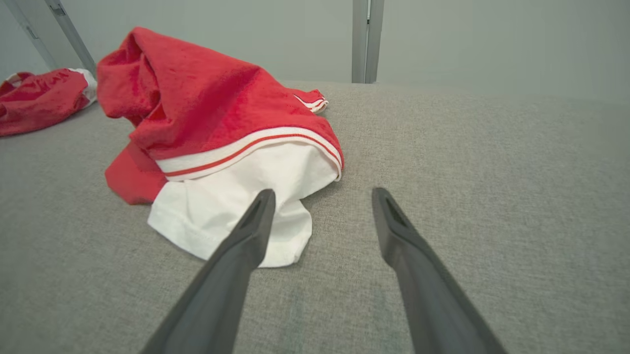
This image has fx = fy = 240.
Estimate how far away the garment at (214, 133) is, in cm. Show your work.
Real span ≈ 15.5 cm
Opposite edges: (176, 244), (240, 60)
Span in pixels = √((240 − 176)² + (244 − 60)²) = 195 px
Depth = focal length × real span ÷ span in pixels = 240 × 15.5 ÷ 195 = 19.1 cm
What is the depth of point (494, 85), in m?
0.617
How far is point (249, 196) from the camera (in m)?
0.178
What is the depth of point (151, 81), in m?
0.172
